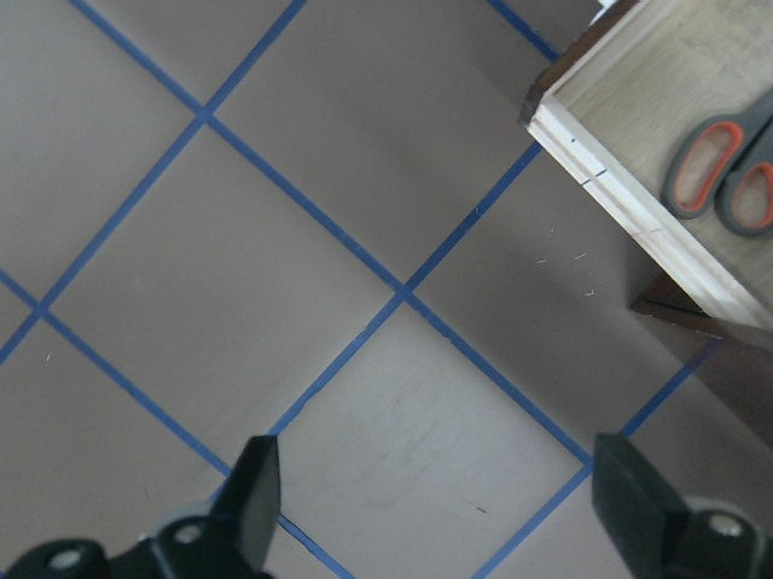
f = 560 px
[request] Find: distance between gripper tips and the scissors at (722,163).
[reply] Estimated at 323 millimetres.
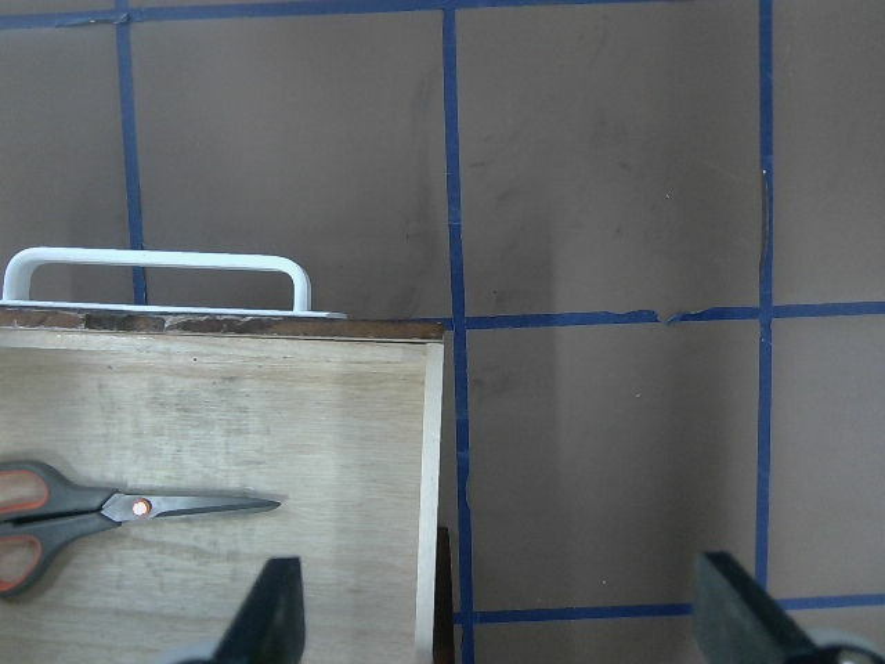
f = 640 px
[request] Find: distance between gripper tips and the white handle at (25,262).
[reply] Estimated at 322 millimetres.
